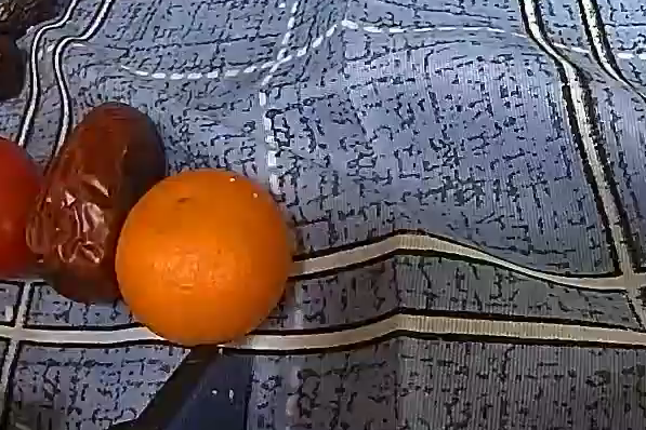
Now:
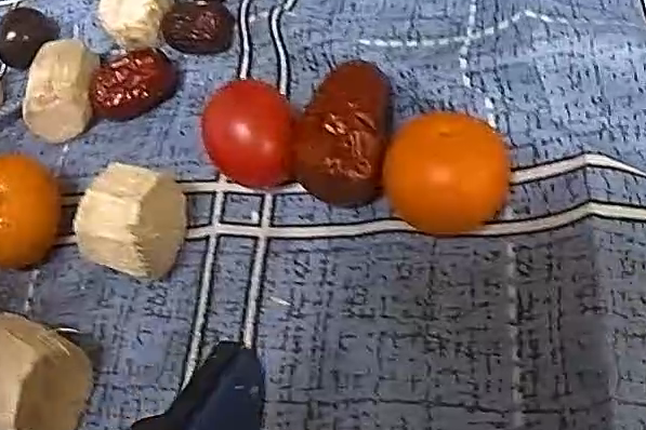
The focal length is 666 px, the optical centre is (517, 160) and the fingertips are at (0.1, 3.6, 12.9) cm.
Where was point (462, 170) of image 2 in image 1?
[206, 262]
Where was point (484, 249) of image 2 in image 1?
[263, 371]
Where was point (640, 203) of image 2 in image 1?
[480, 310]
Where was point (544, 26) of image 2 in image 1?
[365, 40]
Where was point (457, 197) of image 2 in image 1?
[194, 307]
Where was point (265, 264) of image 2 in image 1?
[13, 378]
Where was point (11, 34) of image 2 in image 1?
out of view
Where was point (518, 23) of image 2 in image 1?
[333, 38]
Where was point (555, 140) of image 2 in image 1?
[358, 214]
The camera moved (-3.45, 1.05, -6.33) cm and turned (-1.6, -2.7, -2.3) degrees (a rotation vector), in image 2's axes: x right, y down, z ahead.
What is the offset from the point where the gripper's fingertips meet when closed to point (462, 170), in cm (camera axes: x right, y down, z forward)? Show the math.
Match in image 1: (206, 262)
Lens distortion: too large to triangulate
Depth by eye: about 16.7 cm
Right of the camera = (x - centre x) * depth / focal length = (462 - 517) * 16.7 / 666 = -1.4 cm
Down from the camera = (y - centre y) * depth / focal length = (170 - 160) * 16.7 / 666 = 0.3 cm
Offset = (right, down, depth) - fingertips = (-1.4, 0.3, 16.7) - (0.1, 3.6, 12.9) = (-1.5, -3.3, 3.8) cm
Between the fingers? no
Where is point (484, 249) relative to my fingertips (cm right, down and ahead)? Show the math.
Match in image 1: (263, 371)
Lens distortion: too large to triangulate
Depth by eye: about 18.0 cm
Right of the camera = (x - centre x) * depth / focal length = (484 - 517) * 18.0 / 666 = -0.9 cm
Down from the camera = (y - centre y) * depth / focal length = (249 - 160) * 18.0 / 666 = 2.4 cm
Offset = (right, down, depth) - fingertips = (-0.9, 2.4, 18.0) - (0.1, 3.6, 12.9) = (-1.0, -1.2, 5.1) cm
Between the fingers? no
